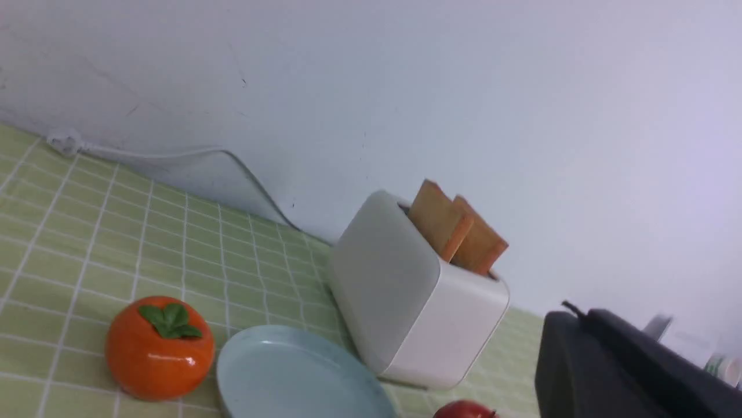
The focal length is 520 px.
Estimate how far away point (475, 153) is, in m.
0.918
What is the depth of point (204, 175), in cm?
80.2
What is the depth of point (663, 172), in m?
1.059
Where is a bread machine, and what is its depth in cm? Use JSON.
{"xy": [406, 290], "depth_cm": 56.5}
